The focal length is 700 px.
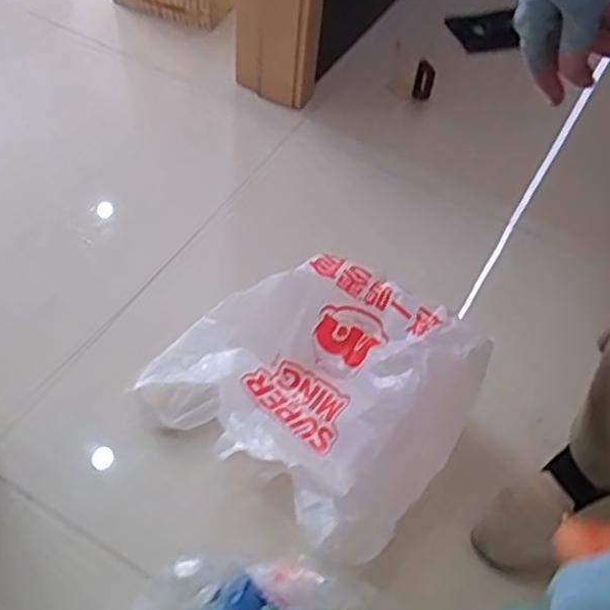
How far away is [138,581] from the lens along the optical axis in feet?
2.886

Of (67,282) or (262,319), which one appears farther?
(67,282)

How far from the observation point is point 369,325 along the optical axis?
90.6cm

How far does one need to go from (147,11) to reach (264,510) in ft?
3.864

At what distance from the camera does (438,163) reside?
1608 millimetres

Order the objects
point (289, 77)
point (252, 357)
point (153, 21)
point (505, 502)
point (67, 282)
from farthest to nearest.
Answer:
point (153, 21) > point (289, 77) > point (67, 282) > point (252, 357) > point (505, 502)

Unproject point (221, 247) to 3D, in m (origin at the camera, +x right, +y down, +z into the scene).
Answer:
(-0.164, -0.113, 1.369)

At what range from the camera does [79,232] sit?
48.29 inches

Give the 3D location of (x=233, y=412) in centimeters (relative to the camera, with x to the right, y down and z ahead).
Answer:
(-9.5, 14.2, 91.6)

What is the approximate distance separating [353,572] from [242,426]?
0.223 m

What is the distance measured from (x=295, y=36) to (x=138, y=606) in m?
0.960

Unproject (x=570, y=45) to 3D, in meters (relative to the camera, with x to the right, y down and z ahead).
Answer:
(0.203, -0.198, 0.540)

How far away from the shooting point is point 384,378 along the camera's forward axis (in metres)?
0.844

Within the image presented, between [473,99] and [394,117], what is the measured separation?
0.211 m

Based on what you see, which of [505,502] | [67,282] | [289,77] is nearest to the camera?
[505,502]

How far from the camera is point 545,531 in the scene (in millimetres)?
848

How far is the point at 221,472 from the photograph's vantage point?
0.979 m

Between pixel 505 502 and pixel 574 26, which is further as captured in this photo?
pixel 505 502

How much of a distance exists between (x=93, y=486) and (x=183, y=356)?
21.5 centimetres

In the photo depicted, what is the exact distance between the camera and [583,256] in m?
1.234

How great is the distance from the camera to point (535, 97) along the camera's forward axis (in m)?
1.632

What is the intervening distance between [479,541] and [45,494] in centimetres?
57.2

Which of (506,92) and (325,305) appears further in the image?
(506,92)
